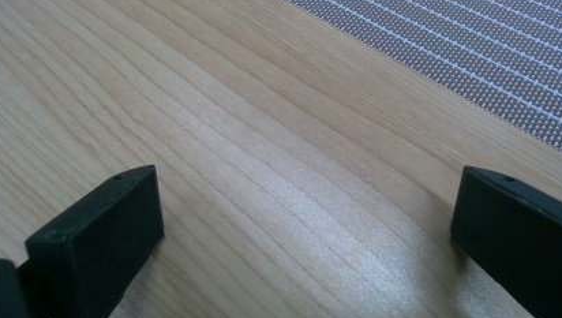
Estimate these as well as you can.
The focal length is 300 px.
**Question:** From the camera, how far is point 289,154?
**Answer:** 10.8 centimetres

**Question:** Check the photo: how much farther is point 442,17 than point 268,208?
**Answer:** 4.1 centimetres

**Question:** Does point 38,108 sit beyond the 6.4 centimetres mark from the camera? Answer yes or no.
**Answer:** Yes

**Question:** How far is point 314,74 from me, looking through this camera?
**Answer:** 12.4 centimetres

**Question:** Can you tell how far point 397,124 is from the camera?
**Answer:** 11.3 centimetres

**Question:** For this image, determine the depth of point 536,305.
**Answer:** 6.1 centimetres

